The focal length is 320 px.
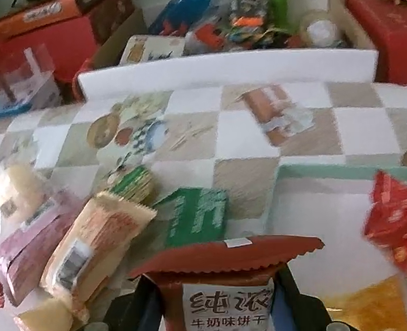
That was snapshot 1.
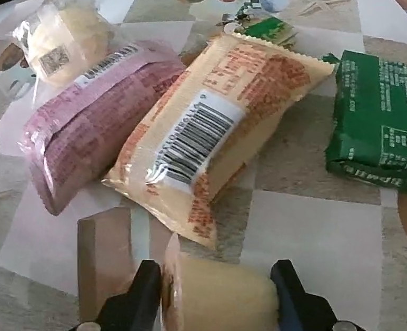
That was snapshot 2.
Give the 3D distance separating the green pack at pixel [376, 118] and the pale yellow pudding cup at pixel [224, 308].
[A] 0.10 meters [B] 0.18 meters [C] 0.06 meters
[A] 0.10 meters
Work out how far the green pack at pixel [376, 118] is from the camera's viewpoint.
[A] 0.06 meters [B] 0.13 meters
[B] 0.13 meters
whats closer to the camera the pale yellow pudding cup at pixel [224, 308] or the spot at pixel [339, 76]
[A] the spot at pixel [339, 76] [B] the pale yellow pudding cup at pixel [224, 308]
[B] the pale yellow pudding cup at pixel [224, 308]
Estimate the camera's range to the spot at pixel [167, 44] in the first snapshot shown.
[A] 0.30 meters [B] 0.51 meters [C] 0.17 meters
[B] 0.51 meters
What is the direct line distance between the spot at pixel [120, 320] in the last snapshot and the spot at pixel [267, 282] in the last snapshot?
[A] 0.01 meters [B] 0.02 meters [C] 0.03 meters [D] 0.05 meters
[D] 0.05 meters
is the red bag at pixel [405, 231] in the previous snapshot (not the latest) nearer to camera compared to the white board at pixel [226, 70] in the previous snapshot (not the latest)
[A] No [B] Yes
[B] Yes
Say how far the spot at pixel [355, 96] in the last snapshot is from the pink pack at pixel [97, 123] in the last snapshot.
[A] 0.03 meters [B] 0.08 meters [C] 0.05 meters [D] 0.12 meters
[D] 0.12 meters
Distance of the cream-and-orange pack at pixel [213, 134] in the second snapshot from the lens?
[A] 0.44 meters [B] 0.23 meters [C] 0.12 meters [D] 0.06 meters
[C] 0.12 meters
